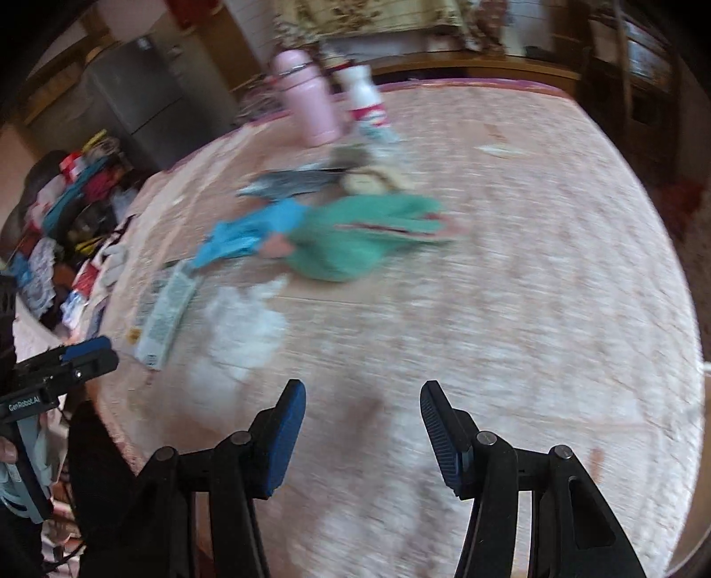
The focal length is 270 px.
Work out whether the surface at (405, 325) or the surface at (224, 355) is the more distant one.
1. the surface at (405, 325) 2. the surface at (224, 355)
2. the surface at (224, 355)
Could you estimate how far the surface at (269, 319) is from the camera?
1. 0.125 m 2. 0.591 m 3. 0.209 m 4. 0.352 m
3. 0.209 m
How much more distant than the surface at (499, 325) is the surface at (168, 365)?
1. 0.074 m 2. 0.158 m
1. 0.074 m
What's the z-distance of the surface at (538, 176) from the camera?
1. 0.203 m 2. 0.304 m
1. 0.203 m
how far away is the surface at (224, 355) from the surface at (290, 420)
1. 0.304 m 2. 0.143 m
2. 0.143 m
